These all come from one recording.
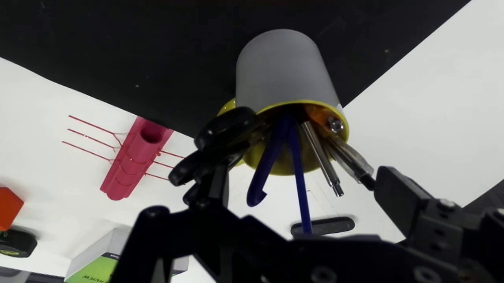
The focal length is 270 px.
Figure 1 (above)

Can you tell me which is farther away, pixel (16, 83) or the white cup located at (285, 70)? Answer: pixel (16, 83)
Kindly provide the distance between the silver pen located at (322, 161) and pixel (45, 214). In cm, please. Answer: 52.4 centimeters
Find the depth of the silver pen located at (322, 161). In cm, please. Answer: 18.7 centimeters
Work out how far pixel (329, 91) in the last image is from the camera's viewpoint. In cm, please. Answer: 18.7 centimeters
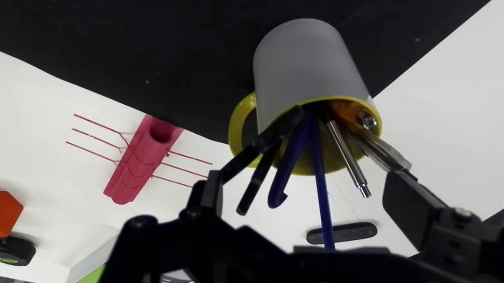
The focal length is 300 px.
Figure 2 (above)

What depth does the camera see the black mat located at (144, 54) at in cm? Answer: 25.9 centimeters
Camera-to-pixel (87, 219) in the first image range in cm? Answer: 50.0 centimeters
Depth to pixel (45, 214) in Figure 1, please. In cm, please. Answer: 48.4 centimeters
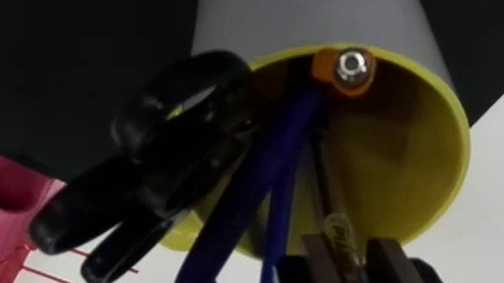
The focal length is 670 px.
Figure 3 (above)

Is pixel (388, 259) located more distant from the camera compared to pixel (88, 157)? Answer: no
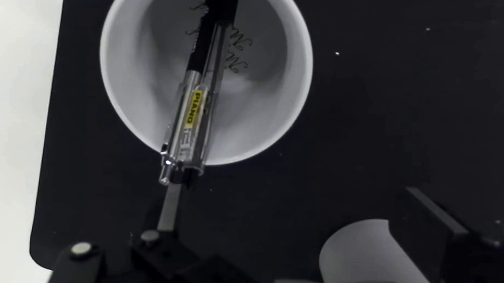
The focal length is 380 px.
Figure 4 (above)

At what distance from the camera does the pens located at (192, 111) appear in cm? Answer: 17.1 centimeters
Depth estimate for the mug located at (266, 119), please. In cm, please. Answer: 18.7 centimeters
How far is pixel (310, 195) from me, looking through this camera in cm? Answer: 29.9 centimeters
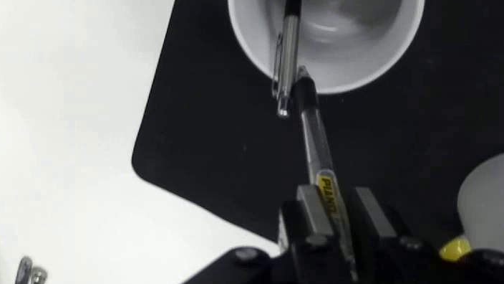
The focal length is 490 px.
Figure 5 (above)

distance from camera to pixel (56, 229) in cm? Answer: 48.2 centimeters
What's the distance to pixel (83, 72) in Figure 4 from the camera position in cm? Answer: 25.6 centimeters
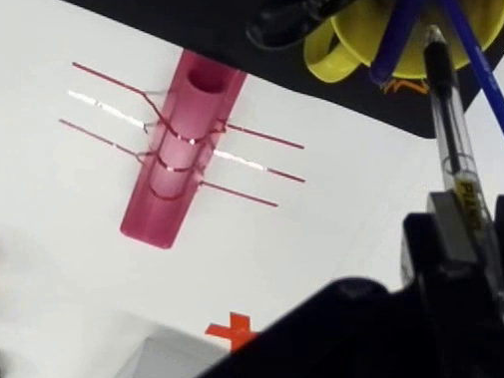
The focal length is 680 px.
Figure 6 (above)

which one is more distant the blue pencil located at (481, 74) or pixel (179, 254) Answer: pixel (179, 254)
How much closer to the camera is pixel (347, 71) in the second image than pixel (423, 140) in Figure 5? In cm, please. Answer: 15.1 centimeters
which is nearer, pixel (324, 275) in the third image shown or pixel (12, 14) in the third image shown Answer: pixel (324, 275) in the third image shown
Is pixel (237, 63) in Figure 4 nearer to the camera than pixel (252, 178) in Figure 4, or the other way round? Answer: pixel (237, 63) in Figure 4
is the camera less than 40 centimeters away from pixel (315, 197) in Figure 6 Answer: no
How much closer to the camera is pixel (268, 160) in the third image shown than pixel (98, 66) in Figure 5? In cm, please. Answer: 19.7 centimeters
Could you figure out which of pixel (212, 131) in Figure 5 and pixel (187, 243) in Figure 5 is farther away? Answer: pixel (187, 243) in Figure 5
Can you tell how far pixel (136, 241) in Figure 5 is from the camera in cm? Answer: 46.5 centimeters
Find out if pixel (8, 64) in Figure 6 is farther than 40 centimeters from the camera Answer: yes
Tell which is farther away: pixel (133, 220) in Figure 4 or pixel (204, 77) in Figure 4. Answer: pixel (133, 220) in Figure 4
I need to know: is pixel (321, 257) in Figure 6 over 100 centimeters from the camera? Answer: no
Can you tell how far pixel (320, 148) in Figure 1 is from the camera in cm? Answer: 18.8 centimeters
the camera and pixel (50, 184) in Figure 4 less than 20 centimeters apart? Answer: no
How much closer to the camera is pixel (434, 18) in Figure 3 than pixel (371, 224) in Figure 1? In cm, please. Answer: 24.4 centimeters
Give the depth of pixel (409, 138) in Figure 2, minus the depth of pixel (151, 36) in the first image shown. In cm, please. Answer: 11.3 centimeters
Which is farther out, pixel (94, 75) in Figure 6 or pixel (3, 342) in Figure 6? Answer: pixel (3, 342) in Figure 6
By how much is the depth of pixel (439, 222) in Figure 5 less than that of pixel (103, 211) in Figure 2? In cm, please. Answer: 9.4 centimeters
